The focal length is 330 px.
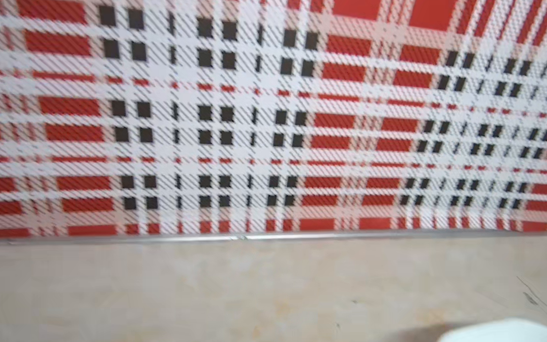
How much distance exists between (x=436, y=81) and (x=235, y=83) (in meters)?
0.32

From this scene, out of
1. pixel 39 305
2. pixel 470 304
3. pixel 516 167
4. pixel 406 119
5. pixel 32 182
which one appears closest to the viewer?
pixel 39 305

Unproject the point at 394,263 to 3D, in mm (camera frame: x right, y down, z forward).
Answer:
(184, 132, 490)

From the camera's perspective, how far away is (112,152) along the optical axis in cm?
47.6

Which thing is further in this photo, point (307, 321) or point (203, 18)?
point (203, 18)

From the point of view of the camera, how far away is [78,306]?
37.1 centimetres

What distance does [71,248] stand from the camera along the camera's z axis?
46.1 cm

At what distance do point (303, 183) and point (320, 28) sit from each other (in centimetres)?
22.0

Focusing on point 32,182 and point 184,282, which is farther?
point 32,182

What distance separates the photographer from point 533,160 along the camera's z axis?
2.047ft

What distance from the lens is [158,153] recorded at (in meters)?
0.49

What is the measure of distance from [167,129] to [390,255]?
0.38m

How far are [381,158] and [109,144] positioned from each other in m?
0.42

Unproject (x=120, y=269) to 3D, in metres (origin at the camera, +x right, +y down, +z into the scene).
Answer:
(-0.197, 0.119, 0.433)

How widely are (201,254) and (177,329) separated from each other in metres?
0.13

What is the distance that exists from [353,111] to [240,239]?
0.26m

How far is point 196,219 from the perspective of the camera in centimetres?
54.2

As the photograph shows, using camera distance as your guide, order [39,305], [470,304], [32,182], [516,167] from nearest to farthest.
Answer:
[39,305]
[470,304]
[32,182]
[516,167]

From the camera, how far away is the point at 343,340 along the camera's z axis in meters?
0.35

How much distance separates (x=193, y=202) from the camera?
53.1cm

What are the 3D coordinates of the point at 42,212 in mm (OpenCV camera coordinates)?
(-323, 56, 484)

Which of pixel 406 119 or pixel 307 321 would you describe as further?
pixel 406 119

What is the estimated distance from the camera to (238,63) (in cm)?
46.6
